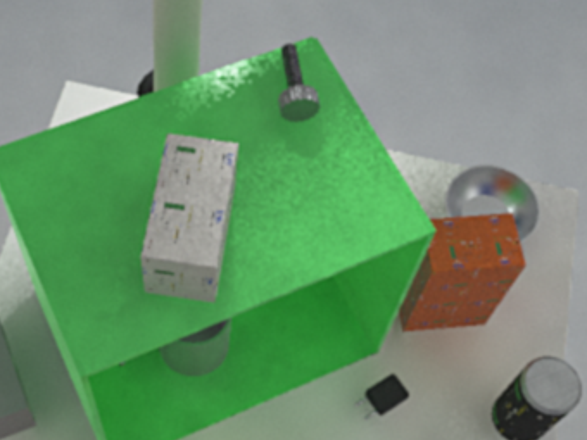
### quick check: the bolt near (297, 95) or point (244, 359) closer to cam?
the bolt near (297, 95)

### Estimate depth: the box near (189, 218). Use centimetres.
80.5 cm

### Could you estimate how far the can near (536, 401) is from the camera? Use centimetres.
103.1 cm

### what depth is point (254, 361) at
Use centimetres.
114.6 cm

